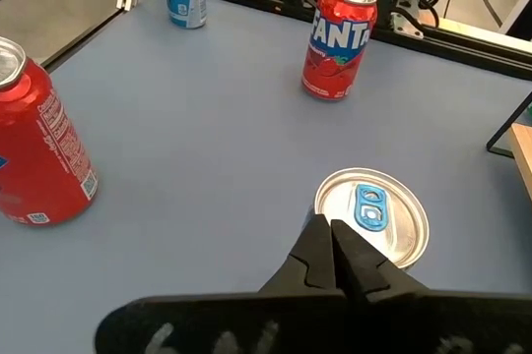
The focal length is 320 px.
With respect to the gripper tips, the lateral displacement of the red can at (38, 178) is 18.0 centimetres to the left.
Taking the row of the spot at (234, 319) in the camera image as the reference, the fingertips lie above it.
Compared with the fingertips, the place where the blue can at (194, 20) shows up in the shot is higher.
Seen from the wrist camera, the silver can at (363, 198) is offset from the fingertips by 1.8 centimetres to the right.
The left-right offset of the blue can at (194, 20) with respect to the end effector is 16.3 centimetres to the left.
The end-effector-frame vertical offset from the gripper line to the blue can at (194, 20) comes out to 10.8 centimetres up.
